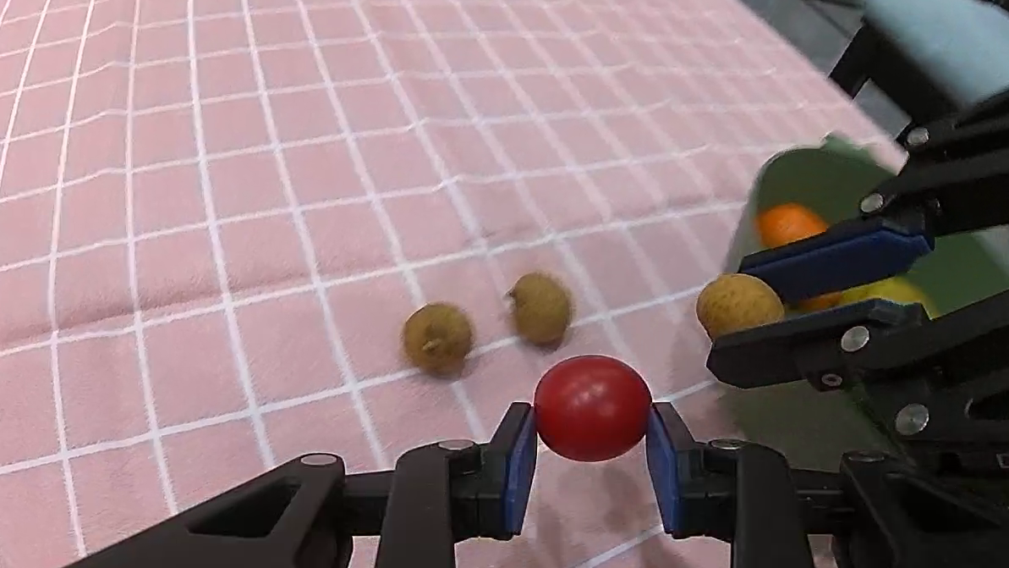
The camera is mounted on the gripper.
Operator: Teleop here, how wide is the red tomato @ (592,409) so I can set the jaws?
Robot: Around 0.03 meters.
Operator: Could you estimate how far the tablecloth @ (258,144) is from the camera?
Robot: Around 0.28 meters.
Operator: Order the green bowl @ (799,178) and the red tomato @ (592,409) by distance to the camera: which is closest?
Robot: The red tomato.
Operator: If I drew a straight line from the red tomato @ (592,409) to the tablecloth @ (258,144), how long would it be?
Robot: Around 0.23 meters.
